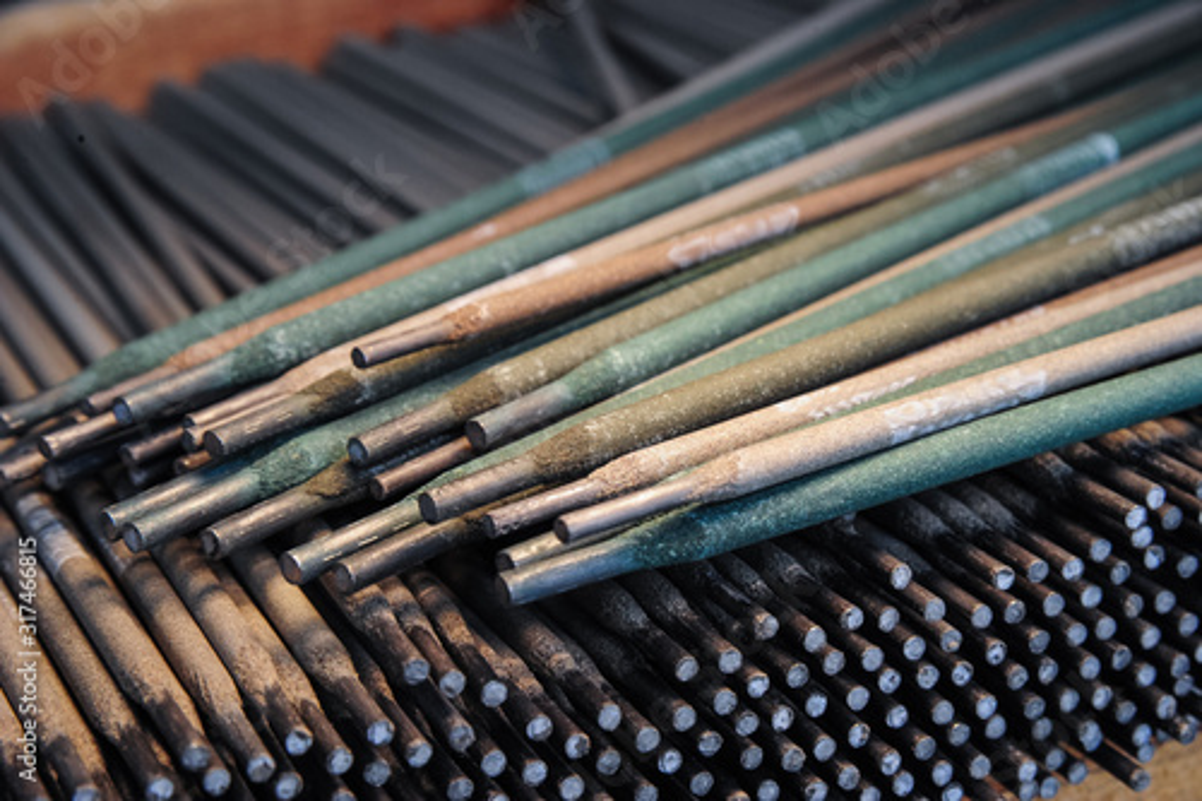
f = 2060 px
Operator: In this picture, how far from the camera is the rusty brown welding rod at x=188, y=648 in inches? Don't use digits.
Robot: Thirteen inches.
